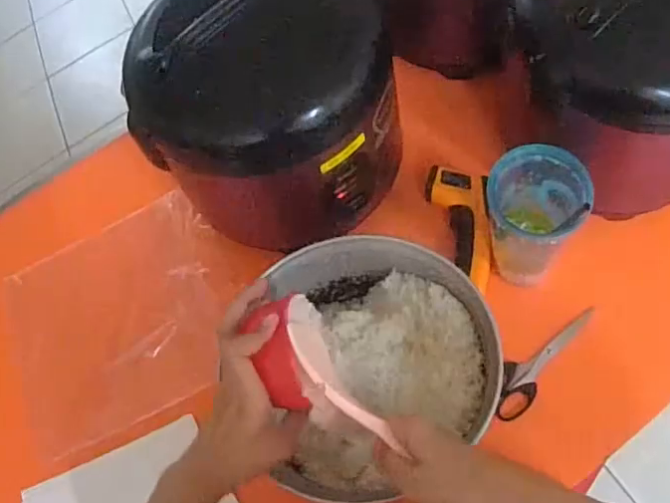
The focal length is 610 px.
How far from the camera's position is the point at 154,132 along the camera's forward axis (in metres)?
0.524

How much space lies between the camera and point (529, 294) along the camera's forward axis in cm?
61.6

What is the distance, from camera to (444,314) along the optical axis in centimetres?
53.9

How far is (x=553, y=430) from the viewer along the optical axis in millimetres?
565

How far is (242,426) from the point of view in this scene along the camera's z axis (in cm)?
41.8

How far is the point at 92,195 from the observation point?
0.754 metres

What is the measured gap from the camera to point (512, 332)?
610mm

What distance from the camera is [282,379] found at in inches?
16.57

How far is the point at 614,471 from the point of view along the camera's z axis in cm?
128.4
